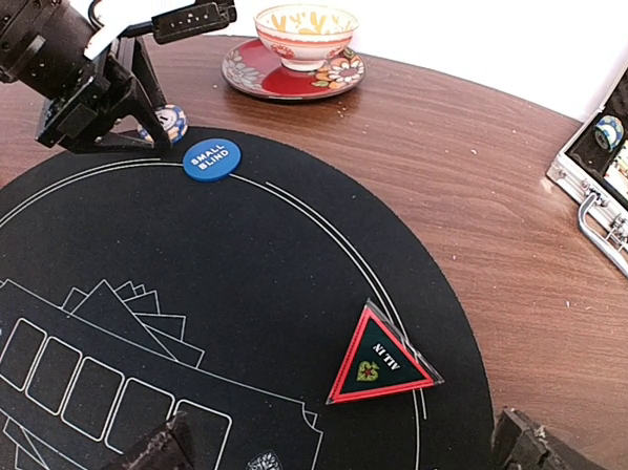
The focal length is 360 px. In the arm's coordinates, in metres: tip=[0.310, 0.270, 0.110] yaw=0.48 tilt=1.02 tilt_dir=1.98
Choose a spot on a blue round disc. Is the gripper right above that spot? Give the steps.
Blue round disc: pixel (211, 159)
Spot straight below the gripper: (328, 450)
Offset right in the picture ≈ -0.098 m
Offset up in the picture ≈ 0.208 m
Picture right, in the arm's axes = (cos(yaw), sin(yaw)) = (cos(0.48), sin(0.48)) = (0.887, 0.462)
Picture up, in the arm's axes = (-sin(yaw), cos(yaw)) = (-0.462, 0.887)
Move = offset right × picture right + offset up × picture up = -0.098 × (0.887, 0.462) + 0.208 × (-0.462, 0.887) = (-0.183, 0.139) m
Goal = tip + move = (0.310, 0.270) + (-0.183, 0.139) = (0.127, 0.409) m
Length of the move = √((-0.183)² + 0.139²) = 0.230 m
Lined up (within 0.02 m)? 0.230 ≥ 0.02, so no
